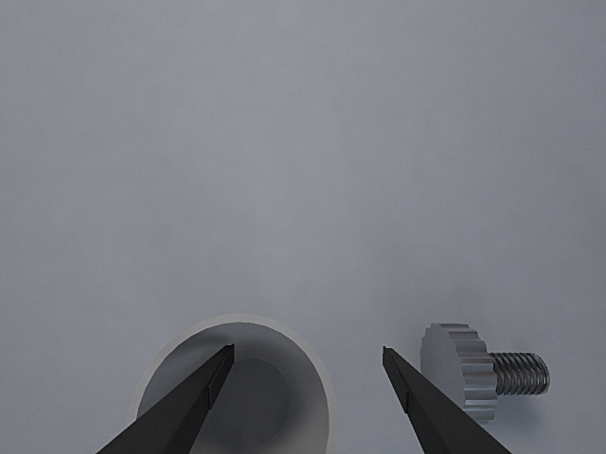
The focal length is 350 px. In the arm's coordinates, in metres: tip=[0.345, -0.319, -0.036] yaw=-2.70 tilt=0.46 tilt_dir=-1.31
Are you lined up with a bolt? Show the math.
Bolt: pixel (472, 370)
Where the gripper would land: (299, 358)
Offset right in the image ~ 0.073 m
Offset up in the image ~ -0.006 m
Image right, in the arm's axes = (cos(yaw), sin(yaw)) = (cos(-2.70), sin(-2.70)) = (-0.904, -0.427)
Image up, in the arm's axes = (-sin(yaw), cos(yaw)) = (0.427, -0.904)
Move = offset right * image right + offset up * image up = 0.073 * (-0.904, -0.427) + (-0.006) * (0.427, -0.904) = (-0.069, -0.026) m
Target = tip + move = (0.345, -0.319) + (-0.069, -0.026) = (0.276, -0.345) m
Distance to move = sqrt((-0.069)**2 + (-0.026)**2) = 0.074 m
Lined up (within 0.02 m)? 0.074 >= 0.02, so no
